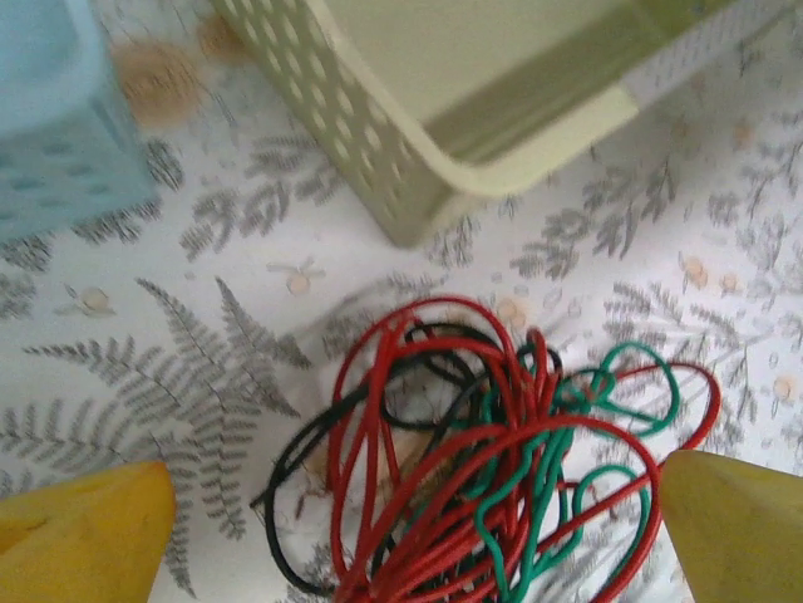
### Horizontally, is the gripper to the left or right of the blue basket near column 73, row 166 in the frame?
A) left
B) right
B) right

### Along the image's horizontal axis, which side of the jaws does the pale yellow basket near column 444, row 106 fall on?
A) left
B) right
B) right

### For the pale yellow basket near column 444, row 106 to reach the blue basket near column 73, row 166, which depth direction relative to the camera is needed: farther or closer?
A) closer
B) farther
A) closer

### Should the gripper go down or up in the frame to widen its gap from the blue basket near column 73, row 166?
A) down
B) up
A) down

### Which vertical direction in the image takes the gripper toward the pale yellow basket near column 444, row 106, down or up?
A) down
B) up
B) up

